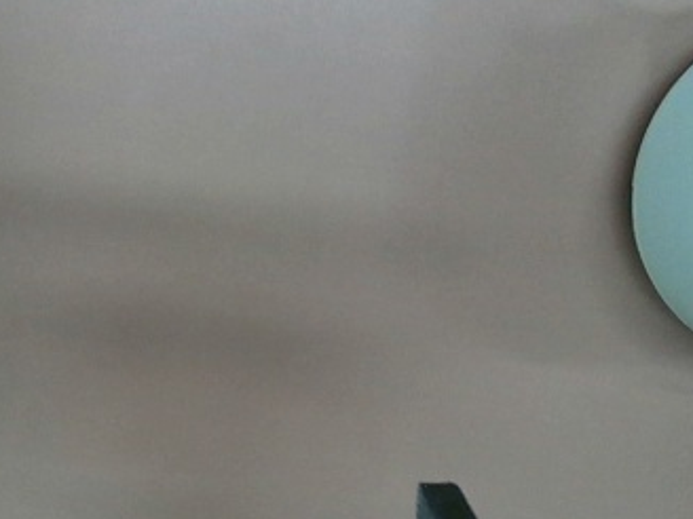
In this picture, how far from the camera is the point at [389, 344]? Answer in centimeters.
roughly 62.0cm

How much distance separates the camera from the point at [41, 36]? Answer in centimeters.
roughly 52.8cm

Depth estimate for the point at [165, 433], please. Answer in centimeters.
roughly 61.6cm

What's the camera depth reading for the point at [487, 458]? Answer in centimeters.
roughly 65.3cm

